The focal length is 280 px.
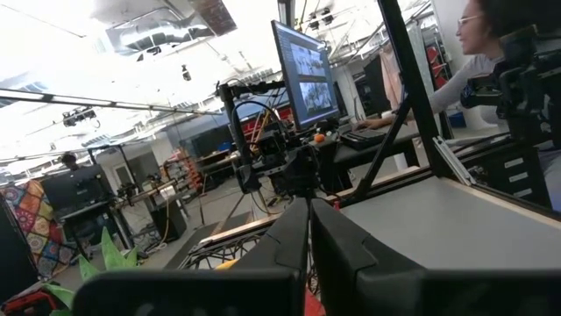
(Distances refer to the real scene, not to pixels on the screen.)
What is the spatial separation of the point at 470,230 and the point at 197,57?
454.7 centimetres

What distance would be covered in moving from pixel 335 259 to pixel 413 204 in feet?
1.645

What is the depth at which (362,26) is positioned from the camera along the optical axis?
4.234 meters

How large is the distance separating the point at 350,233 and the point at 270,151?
539 mm

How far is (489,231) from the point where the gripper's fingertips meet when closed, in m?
0.382

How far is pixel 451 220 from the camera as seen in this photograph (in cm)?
42.7

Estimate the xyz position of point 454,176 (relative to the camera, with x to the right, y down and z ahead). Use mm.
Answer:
(343, 32, 564)

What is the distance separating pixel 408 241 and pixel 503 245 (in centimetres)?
11.6

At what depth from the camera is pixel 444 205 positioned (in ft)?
1.550

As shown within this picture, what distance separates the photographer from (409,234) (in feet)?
1.434

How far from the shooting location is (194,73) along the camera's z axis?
4.343 metres

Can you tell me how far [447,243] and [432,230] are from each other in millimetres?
40

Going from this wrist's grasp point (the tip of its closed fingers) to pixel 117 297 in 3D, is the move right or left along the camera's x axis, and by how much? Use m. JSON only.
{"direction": "left", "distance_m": 0.031}

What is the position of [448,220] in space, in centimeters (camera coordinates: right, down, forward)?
(25.3, 9.2, 43.1)

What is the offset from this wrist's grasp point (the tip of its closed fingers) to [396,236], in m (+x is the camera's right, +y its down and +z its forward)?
(0.170, 0.101, 0.340)

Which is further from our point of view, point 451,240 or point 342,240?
point 451,240

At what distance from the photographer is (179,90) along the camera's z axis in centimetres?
436.0

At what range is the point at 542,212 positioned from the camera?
0.367m

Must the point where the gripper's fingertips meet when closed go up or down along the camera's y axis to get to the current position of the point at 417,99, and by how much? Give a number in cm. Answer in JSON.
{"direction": "up", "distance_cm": 16.8}

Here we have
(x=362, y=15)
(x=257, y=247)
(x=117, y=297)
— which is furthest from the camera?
(x=362, y=15)

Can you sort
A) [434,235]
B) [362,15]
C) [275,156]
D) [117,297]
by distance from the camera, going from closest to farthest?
[117,297], [434,235], [275,156], [362,15]

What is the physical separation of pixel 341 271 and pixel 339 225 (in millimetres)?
16

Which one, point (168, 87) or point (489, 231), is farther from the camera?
point (168, 87)

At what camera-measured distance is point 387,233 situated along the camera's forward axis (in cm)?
46.6

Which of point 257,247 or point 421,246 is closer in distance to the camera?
point 257,247

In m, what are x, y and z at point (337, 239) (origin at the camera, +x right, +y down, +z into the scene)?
(0.014, 0.020, 0.071)

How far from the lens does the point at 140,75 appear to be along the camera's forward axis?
13.932 ft
